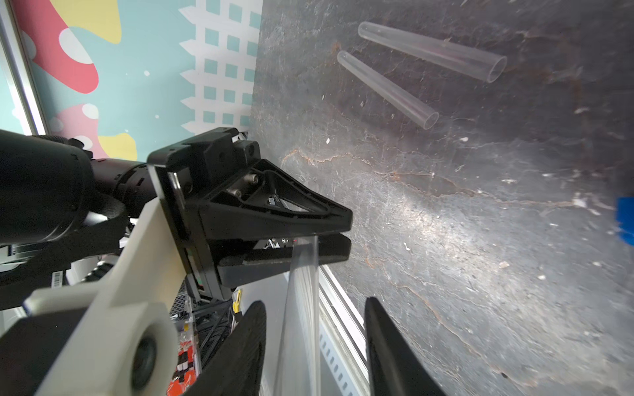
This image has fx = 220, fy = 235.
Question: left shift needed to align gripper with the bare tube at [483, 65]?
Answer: Nope.

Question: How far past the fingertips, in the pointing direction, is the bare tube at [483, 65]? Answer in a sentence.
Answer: To be level with the bare tube at [483, 65], the gripper must still advance 4.6 inches.

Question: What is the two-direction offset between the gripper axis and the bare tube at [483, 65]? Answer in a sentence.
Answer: To line the gripper up with the bare tube at [483, 65] in its own frame, it should move 4.7 inches to the right and 3.7 inches up.

